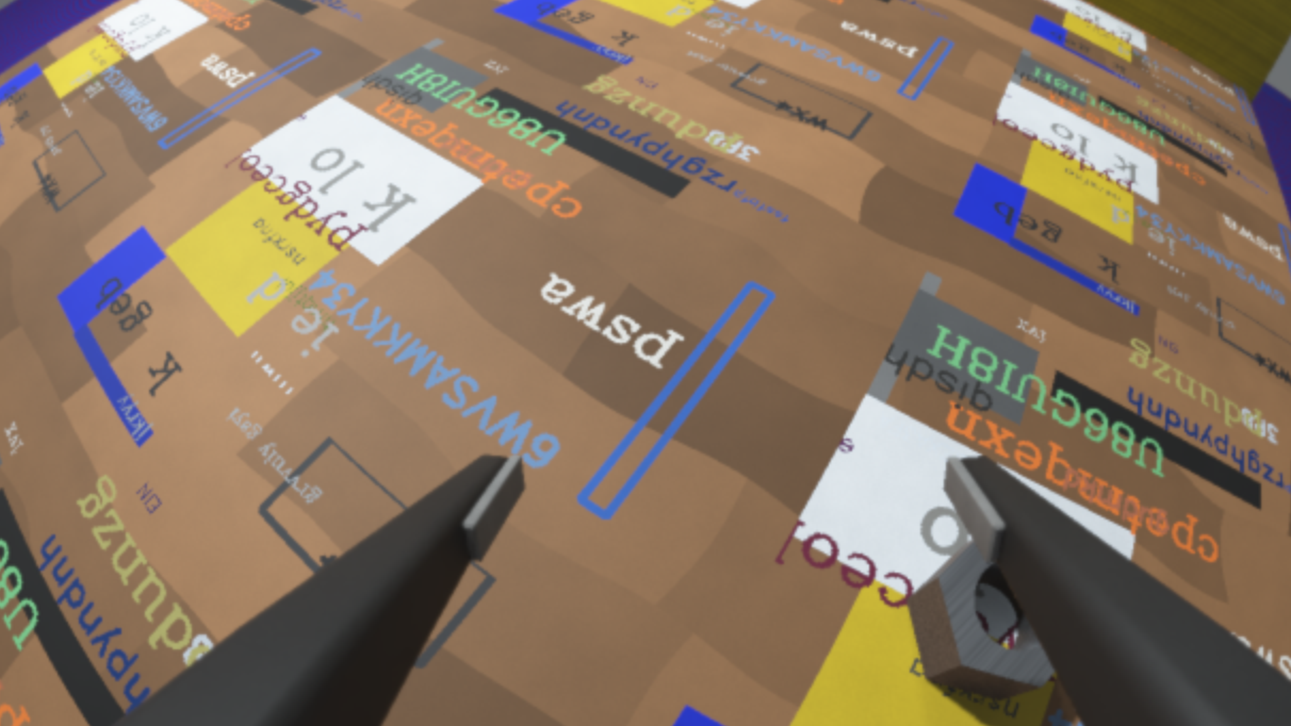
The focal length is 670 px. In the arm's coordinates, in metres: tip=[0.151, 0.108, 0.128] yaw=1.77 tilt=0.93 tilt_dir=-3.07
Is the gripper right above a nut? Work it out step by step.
Nut: pixel (961, 639)
Where the gripper would land, going straight down: (693, 578)
Offset right in the image ≈ 0.059 m
Offset up in the image ≈ -0.021 m
Image right, in the arm's axes = (cos(yaw), sin(yaw)) = (cos(1.77), sin(1.77)) = (-0.198, 0.980)
Image up, in the arm's axes = (-sin(yaw), cos(yaw)) = (-0.980, -0.198)
Move = offset right × image right + offset up × image up = 0.059 × (-0.198, 0.980) + (-0.021) × (-0.980, -0.198) = (0.009, 0.062) m
New position = tip + move = (0.151, 0.108) + (0.009, 0.062) = (0.160, 0.170) m
Length of the move = √(0.009² + 0.062²) = 0.063 m
Lined up (within 0.02 m)? 0.063 ≥ 0.02, so no
